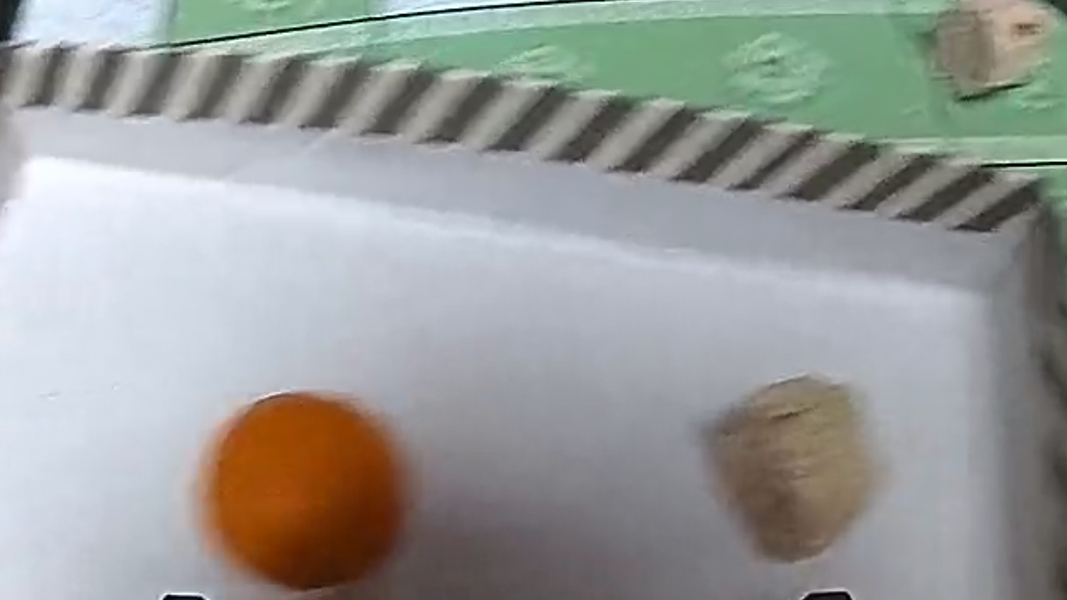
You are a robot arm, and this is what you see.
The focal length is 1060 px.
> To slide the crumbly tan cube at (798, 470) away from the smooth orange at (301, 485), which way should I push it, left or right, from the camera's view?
Right.
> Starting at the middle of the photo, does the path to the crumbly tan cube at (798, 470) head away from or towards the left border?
Away from.
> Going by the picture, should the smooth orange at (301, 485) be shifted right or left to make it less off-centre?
Right.
